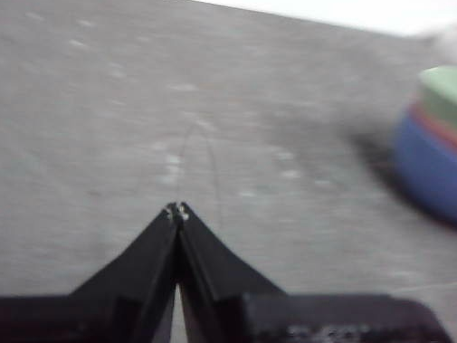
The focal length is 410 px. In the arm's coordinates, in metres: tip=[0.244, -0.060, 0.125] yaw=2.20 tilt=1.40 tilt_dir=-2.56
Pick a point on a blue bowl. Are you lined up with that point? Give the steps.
Blue bowl: at (426, 162)
Where the gripper would land, going straight down: below the picture
Offset right in the picture ≈ 0.247 m
Offset up in the picture ≈ 0.203 m
Picture right, in the arm's axes = (cos(yaw), sin(yaw)) = (cos(2.20), sin(2.20)) = (-0.589, 0.808)
Picture up, in the arm's axes = (-sin(yaw), cos(yaw)) = (-0.808, -0.589)
Move = offset right · picture right + offset up · picture up = 0.247 · (-0.589, 0.808) + 0.203 · (-0.808, -0.589) = (-0.310, 0.080) m
Target = tip + move = (0.244, -0.060) + (-0.310, 0.080) = (-0.066, 0.020) m
Distance to move = √((-0.310)² + 0.080²) = 0.320 m
Lined up (within 0.02 m)? 0.320 ≥ 0.02, so no
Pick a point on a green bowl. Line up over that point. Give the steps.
Green bowl: at (440, 80)
Where the gripper would land, going straight down: below the picture
Offset right in the picture ≈ 0.256 m
Offset up in the picture ≈ 0.256 m
Picture right, in the arm's axes = (cos(yaw), sin(yaw)) = (cos(2.20), sin(2.20)) = (-0.589, 0.808)
Picture up, in the arm's axes = (-sin(yaw), cos(yaw)) = (-0.808, -0.589)
Move = offset right · picture right + offset up · picture up = 0.256 · (-0.589, 0.808) + 0.256 · (-0.808, -0.589) = (-0.358, 0.056) m
Target = tip + move = (0.244, -0.060) + (-0.358, 0.056) = (-0.114, -0.004) m
Distance to move = √((-0.358)² + 0.056²) = 0.362 m
Already lined up (within 0.02 m)? 0.362 ≥ 0.02, so no
